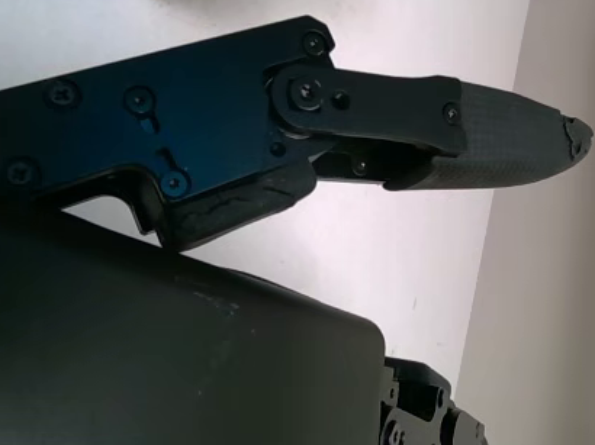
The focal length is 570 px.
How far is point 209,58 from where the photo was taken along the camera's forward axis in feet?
0.262

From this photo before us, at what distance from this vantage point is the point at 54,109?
71 millimetres

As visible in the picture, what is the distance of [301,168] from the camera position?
85 millimetres

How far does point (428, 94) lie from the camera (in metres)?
0.091

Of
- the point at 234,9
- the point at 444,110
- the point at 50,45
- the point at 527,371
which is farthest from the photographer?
the point at 527,371

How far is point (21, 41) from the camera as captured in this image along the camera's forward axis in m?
0.159

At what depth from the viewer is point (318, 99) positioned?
83 mm

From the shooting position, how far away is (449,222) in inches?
21.23

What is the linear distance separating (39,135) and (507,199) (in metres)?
0.774

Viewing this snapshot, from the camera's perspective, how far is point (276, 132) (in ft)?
0.271

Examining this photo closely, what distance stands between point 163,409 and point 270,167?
0.034m

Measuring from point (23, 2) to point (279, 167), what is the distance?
0.117 meters

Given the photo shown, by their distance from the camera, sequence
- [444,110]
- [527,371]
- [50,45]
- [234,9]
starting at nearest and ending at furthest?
[444,110]
[50,45]
[234,9]
[527,371]

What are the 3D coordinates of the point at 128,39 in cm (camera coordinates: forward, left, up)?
(19.0, 5.6, 6.1)

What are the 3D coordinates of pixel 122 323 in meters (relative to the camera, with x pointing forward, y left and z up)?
(0.063, 0.018, -0.011)

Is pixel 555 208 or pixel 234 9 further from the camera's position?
pixel 555 208

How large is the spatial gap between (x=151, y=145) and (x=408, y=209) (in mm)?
378

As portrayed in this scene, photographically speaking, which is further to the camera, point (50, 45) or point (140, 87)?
point (50, 45)

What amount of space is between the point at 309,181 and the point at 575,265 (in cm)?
76.8

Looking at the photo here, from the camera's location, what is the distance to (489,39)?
0.583m

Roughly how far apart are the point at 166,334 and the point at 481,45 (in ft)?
1.847

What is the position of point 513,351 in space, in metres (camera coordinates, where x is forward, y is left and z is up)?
(0.743, -0.284, -0.170)

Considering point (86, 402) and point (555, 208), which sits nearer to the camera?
point (86, 402)
